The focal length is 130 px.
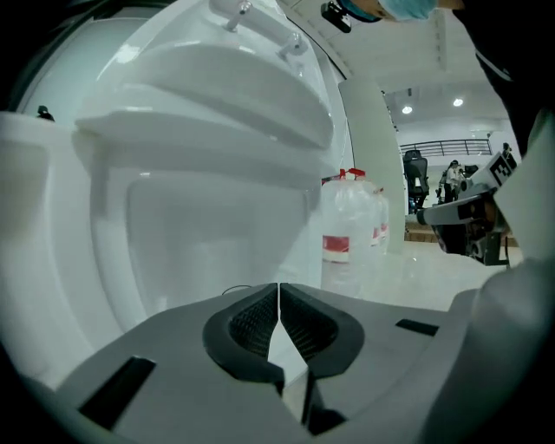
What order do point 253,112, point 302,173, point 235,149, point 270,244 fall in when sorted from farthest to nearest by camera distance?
1. point 270,244
2. point 302,173
3. point 235,149
4. point 253,112

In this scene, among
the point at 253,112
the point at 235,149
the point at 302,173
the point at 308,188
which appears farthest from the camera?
the point at 308,188

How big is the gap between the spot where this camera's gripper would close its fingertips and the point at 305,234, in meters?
0.129

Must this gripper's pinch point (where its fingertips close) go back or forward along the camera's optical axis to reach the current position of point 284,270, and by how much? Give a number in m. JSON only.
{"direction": "forward", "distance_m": 0.154}

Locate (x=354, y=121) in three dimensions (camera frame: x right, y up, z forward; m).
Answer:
(0.822, 1.070, 1.081)

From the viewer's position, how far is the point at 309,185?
0.751 ft

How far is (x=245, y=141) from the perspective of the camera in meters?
0.106

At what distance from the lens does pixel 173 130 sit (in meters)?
0.069

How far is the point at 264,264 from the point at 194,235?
17.4 centimetres

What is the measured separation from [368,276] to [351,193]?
33.1 cm

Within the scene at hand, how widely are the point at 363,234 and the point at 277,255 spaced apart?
1.158ft

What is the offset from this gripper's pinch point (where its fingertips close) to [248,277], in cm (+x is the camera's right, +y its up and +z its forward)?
(-8.5, -9.7, 21.6)

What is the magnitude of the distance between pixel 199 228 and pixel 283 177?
205mm

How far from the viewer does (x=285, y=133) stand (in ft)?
0.407

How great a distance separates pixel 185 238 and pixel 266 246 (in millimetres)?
180

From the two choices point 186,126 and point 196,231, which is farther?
point 196,231

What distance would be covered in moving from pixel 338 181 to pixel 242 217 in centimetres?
40.2

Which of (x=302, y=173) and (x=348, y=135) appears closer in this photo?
(x=302, y=173)

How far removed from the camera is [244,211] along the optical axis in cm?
32.0

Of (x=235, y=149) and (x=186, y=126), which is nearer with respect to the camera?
(x=186, y=126)

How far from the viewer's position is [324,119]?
135 mm

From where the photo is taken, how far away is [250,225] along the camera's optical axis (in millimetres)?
330

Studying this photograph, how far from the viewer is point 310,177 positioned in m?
0.213

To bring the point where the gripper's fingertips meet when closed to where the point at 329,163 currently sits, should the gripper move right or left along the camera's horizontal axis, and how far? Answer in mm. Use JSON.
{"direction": "right", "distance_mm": 73}

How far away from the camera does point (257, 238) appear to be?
0.325 meters

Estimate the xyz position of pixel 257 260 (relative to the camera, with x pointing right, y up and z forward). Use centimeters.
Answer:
(-5.3, -10.3, 33.1)

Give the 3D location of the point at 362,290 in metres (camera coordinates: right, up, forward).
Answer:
(0.322, -0.264, 0.408)
